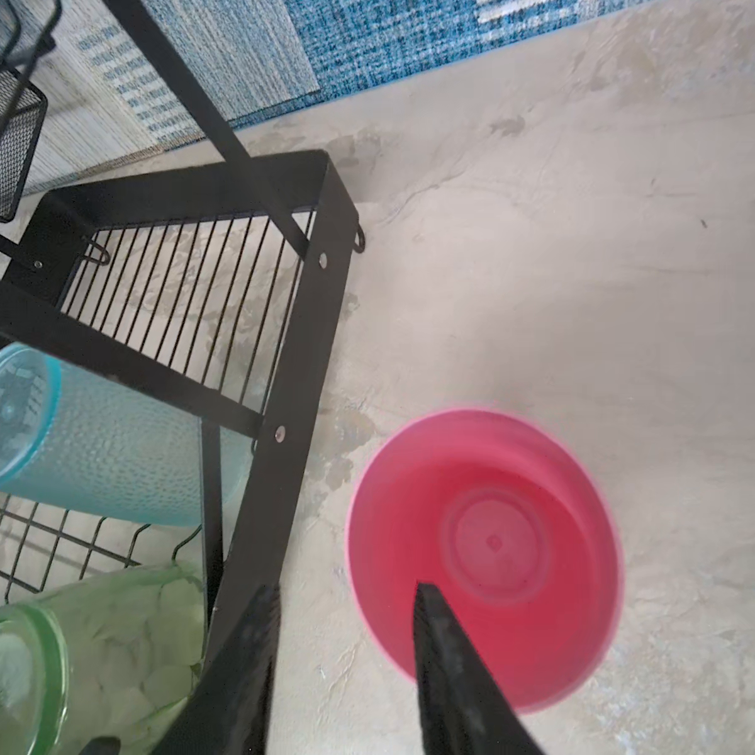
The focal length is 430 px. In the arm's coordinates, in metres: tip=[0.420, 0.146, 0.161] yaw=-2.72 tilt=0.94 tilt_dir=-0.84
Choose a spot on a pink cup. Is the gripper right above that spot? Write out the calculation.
Pink cup: pixel (486, 542)
Going straight down, the gripper lands at: (452, 589)
Gap right in the picture: about 0.020 m
Gap up in the picture: about 0.021 m
Picture right, in the arm's axes = (cos(yaw), sin(yaw)) = (cos(-2.72), sin(-2.72)) = (-0.912, -0.409)
Picture up, in the arm's axes = (-sin(yaw), cos(yaw)) = (0.409, -0.912)
Move = gap right * picture right + gap up * picture up = 0.020 * (-0.912, -0.409) + 0.021 * (0.409, -0.912) = (-0.010, -0.027) m
Target = tip + move = (0.420, 0.146) + (-0.010, -0.027) = (0.410, 0.119) m
Length of the move = sqrt((-0.010)^2 + (-0.027)^2) = 0.029 m
Lined up (within 0.02 m)? 0.029 >= 0.02, so no
